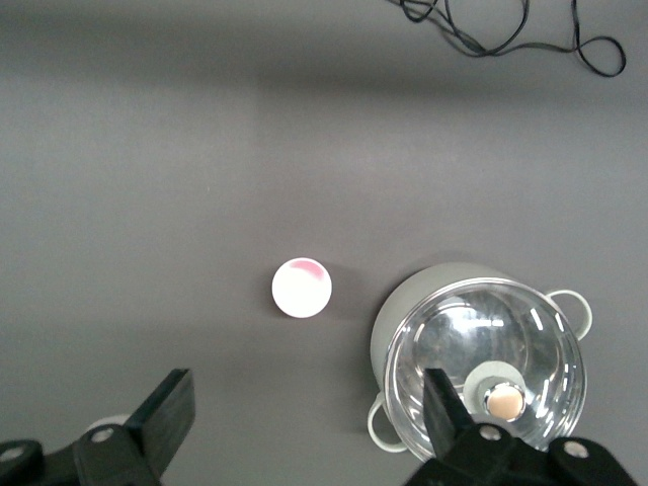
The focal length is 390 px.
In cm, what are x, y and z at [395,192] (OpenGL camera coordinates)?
(10.1, 7.6, -57.8)

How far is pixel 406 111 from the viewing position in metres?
0.57

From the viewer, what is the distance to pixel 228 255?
1.910 ft

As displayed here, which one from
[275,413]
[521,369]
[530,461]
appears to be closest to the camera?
[530,461]

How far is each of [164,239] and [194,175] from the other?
10.5cm

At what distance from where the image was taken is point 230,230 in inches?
22.81

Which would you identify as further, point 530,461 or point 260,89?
point 260,89

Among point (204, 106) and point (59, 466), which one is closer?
point (59, 466)

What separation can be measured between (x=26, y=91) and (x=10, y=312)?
0.33m

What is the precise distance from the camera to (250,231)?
22.83 inches

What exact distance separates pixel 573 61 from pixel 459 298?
0.39 metres

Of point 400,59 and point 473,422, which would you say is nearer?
point 473,422

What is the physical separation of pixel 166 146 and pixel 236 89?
5.17 inches

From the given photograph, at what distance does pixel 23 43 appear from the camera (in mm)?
558

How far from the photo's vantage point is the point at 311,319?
0.59 meters

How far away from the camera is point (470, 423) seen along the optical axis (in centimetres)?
11.4

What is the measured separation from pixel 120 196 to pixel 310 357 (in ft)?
1.21

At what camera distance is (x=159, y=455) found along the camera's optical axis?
123 millimetres

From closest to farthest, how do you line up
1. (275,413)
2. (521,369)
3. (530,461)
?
1. (530,461)
2. (521,369)
3. (275,413)

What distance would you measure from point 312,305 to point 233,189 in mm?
209

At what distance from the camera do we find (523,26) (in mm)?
562

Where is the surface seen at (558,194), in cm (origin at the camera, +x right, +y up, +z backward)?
(34.6, 7.4, -58.0)

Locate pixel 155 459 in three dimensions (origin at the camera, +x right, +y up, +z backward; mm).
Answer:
(-53, -67, -120)
